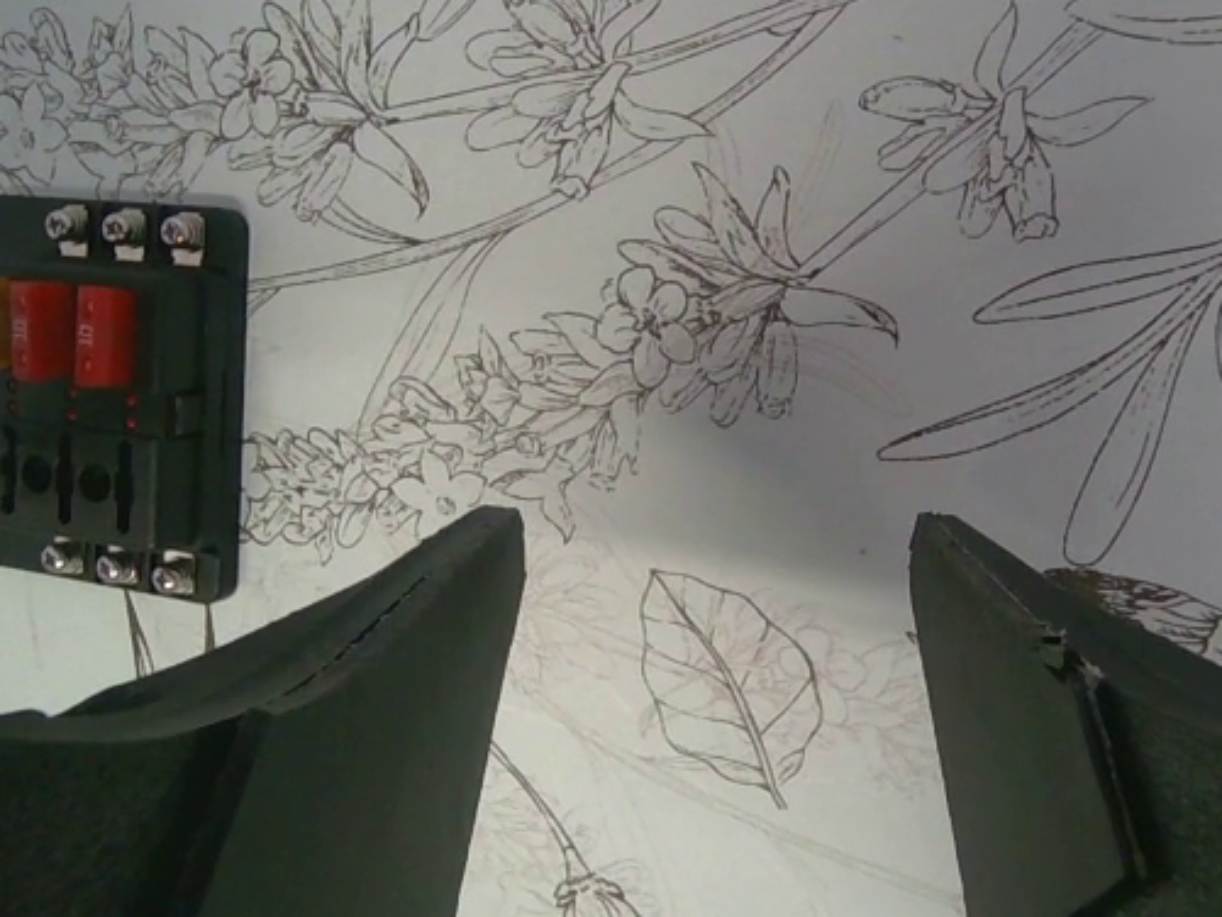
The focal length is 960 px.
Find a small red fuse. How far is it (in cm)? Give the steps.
Location: (106, 308)
Endpoints: (107, 289), (107, 386)
Apparent size = 386 - 289 = 97 px
Actual size ≈ 1.9 cm
Distance = focal length · actual size / apparent size = 960 · 1.9 / 97 = 18.8 cm
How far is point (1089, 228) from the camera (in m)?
0.161
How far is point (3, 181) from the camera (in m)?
0.219
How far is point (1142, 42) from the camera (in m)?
0.157
